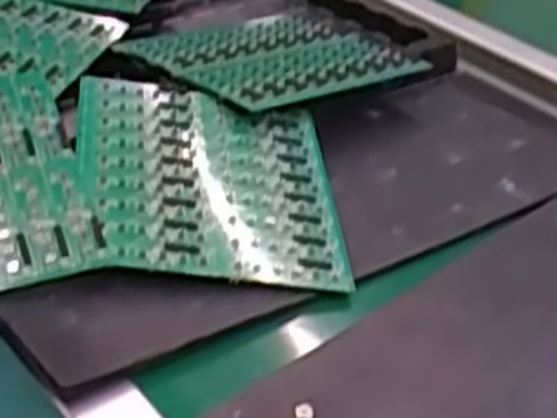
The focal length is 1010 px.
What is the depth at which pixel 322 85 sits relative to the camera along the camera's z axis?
772 mm

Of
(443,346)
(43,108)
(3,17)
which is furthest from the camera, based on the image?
(3,17)

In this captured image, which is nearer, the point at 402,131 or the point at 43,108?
the point at 43,108

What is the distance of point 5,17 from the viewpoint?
0.844m

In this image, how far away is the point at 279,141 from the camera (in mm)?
719

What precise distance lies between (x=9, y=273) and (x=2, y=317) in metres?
0.032

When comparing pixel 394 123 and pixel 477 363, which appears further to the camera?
pixel 394 123

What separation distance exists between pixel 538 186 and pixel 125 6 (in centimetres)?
39.9

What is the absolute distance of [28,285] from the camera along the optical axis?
0.566 meters

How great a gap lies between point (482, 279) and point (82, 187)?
0.254m

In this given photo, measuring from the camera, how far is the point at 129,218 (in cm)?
61.8

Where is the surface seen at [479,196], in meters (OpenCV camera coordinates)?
(0.141, -0.009, 0.721)

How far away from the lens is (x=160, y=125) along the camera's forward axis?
700 mm

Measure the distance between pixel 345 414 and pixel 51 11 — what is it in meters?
0.503

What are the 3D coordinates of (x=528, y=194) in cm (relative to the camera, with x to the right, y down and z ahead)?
(17.7, -1.0, 73.0)

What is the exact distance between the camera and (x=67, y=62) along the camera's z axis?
2.663ft

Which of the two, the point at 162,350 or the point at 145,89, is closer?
the point at 162,350

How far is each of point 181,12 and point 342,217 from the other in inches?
14.60

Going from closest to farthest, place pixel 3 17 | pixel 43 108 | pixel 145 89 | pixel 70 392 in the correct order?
1. pixel 70 392
2. pixel 43 108
3. pixel 145 89
4. pixel 3 17

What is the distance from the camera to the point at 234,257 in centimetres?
61.6

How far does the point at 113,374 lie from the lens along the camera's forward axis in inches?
21.20

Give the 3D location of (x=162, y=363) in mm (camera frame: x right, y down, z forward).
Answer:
(-64, 85, 554)

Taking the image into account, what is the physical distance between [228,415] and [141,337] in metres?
0.075
